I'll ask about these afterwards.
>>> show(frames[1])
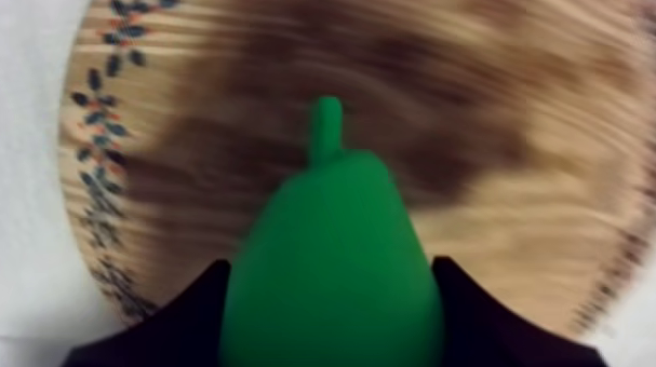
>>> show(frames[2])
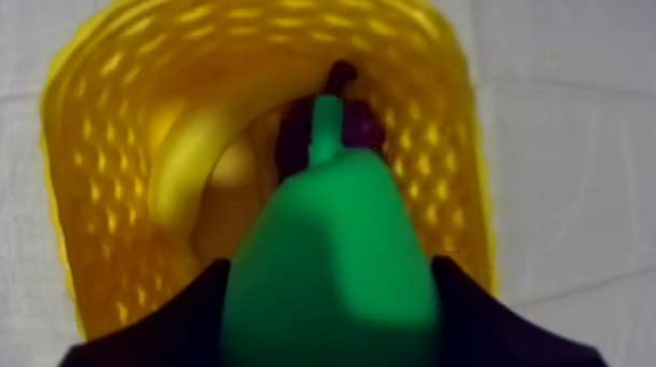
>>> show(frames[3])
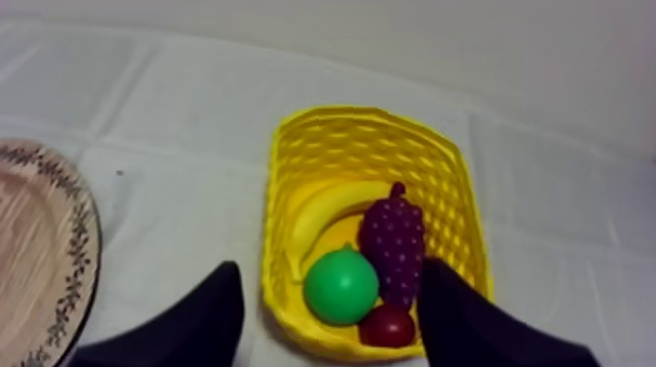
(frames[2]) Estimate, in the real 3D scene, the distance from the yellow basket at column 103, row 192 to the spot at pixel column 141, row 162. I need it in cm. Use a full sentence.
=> The 3D distance between the yellow basket at column 103, row 192 and the spot at pixel column 141, row 162 comes to 3.4 centimeters.
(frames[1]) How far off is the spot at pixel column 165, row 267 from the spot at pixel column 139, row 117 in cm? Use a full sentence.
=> In the real scene, the spot at pixel column 139, row 117 and the spot at pixel column 165, row 267 are separated by 6.7 centimeters, point to point.
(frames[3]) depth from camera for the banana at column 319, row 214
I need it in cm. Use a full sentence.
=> Measured from the camera, the banana at column 319, row 214 is 38.5 centimeters away.
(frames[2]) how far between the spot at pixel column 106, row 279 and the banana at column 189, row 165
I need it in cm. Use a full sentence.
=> The 3D distance between the spot at pixel column 106, row 279 and the banana at column 189, row 165 comes to 7.6 centimeters.
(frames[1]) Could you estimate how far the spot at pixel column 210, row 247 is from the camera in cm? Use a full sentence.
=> The spot at pixel column 210, row 247 has a depth from the camera of 17.2 centimeters.
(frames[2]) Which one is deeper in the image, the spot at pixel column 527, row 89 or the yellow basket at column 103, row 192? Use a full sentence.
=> Out of the yellow basket at column 103, row 192 and the spot at pixel column 527, row 89, the one further from the camera is the spot at pixel column 527, row 89.
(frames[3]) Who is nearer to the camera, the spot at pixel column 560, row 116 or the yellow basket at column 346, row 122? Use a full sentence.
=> Depth-wise, of the spot at pixel column 560, row 116 and the yellow basket at column 346, row 122, the nearer is the yellow basket at column 346, row 122.
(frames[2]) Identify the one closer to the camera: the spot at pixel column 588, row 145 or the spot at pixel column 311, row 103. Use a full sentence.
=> In the comparison between the spot at pixel column 588, row 145 and the spot at pixel column 311, row 103, the closer to the camera is the spot at pixel column 311, row 103.
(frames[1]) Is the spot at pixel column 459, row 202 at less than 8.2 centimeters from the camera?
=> Nope
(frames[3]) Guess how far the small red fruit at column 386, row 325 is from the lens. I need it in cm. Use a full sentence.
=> The picture puts the small red fruit at column 386, row 325 at a depth of 31.2 centimeters.
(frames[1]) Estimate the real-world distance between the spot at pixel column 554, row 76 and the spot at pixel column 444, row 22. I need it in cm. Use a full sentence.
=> The Euclidean distance from the spot at pixel column 554, row 76 to the spot at pixel column 444, row 22 measures 5.3 centimeters.
